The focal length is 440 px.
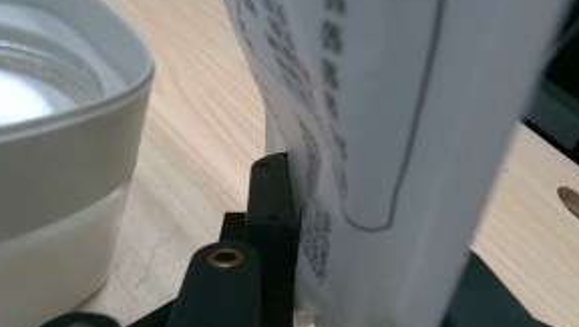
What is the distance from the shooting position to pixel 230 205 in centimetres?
23.1

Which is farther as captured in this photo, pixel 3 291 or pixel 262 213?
pixel 3 291

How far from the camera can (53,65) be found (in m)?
0.137

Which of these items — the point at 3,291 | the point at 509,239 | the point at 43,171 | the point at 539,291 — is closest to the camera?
the point at 43,171

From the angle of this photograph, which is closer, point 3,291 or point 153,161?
point 3,291

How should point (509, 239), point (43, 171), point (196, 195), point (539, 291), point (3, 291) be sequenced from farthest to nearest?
point (509, 239) → point (539, 291) → point (196, 195) → point (3, 291) → point (43, 171)

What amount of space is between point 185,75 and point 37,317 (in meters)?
0.189

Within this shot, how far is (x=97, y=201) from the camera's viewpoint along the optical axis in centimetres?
12.7

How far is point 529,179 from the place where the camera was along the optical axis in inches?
15.43

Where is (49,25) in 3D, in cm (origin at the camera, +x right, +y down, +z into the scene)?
(-7.6, -4.4, 13.5)

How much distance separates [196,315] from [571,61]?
4.936 feet

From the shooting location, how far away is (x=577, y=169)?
45.1 cm

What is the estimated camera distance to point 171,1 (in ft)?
1.185

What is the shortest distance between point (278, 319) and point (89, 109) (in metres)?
0.059

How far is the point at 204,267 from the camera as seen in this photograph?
0.071m

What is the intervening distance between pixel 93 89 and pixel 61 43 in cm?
1.8

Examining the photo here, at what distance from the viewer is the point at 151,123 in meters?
0.251

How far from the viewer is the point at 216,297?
0.065 m

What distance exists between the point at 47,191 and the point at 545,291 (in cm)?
30.2

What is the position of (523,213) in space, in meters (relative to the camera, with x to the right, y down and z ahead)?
(0.182, 0.039, 0.345)

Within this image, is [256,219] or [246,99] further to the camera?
[246,99]

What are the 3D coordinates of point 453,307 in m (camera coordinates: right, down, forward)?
(0.023, 0.021, 0.063)
